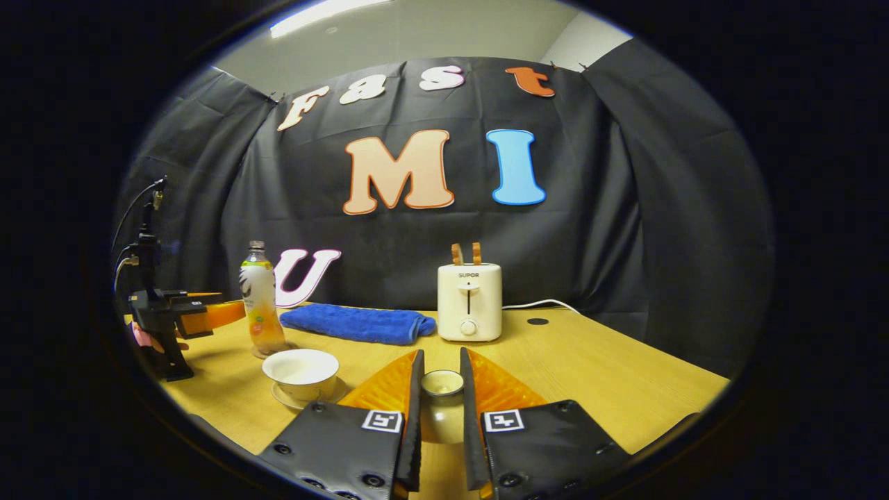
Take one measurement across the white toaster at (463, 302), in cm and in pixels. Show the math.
Physical size ≈ 13.1 cm
Edges: (437, 302), (501, 302)
Size in pixels = 501 − 437 = 64 px
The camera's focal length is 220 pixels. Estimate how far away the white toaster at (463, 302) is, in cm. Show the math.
Depth = focal length × physical size ÷ size in pixels = 220 × 13.1 ÷ 64 = 45.0 cm
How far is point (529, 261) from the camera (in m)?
0.680
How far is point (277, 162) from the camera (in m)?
0.818
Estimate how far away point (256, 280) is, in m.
0.270
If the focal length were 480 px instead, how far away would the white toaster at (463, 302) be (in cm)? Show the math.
Depth = focal length × physical size ÷ size in pixels = 480 × 13.1 ÷ 64 = 98.2 cm
